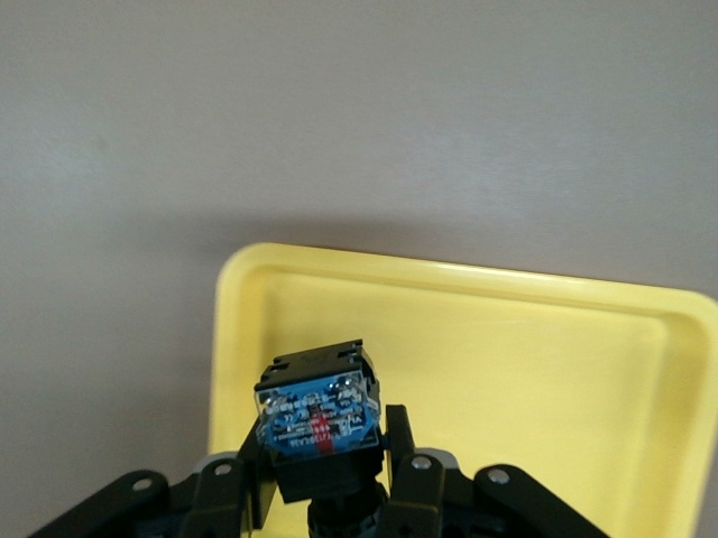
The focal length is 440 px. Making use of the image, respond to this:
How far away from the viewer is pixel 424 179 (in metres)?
0.295

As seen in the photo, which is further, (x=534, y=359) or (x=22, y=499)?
(x=22, y=499)

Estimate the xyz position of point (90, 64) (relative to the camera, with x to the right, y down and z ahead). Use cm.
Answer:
(-19.3, -14.7, 30.6)

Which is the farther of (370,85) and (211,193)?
(211,193)

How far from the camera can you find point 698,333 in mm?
272

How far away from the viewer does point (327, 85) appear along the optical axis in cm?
29.2

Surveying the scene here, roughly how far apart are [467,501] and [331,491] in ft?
0.134

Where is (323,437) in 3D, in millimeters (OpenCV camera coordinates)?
(-11, 48, 124)

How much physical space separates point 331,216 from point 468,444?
0.638ft

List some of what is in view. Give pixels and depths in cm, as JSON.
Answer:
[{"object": "black-bodied button", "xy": [316, 414], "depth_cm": 12.4}]

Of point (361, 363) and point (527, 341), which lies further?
point (527, 341)

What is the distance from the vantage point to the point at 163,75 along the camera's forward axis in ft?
0.991

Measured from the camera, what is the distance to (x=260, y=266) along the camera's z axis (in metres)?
0.292

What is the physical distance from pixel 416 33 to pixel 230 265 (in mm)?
196

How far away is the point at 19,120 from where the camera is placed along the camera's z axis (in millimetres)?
317

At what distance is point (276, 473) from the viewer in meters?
0.127

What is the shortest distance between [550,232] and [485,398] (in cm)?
12.6

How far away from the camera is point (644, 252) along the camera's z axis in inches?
11.32
